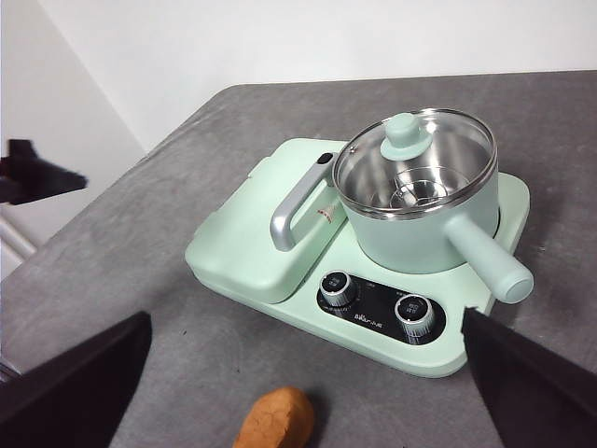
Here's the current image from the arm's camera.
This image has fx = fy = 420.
For the long side handle at [283, 238] to get to the lid at [420, 162], it must be dragged across the image to the right.
The long side handle at [283, 238], compared to the pot at [413, 179], appears on the left side in the image.
For the lid at [420, 162] versus the long side handle at [283, 238] in the camera frame, the vertical direction is up.
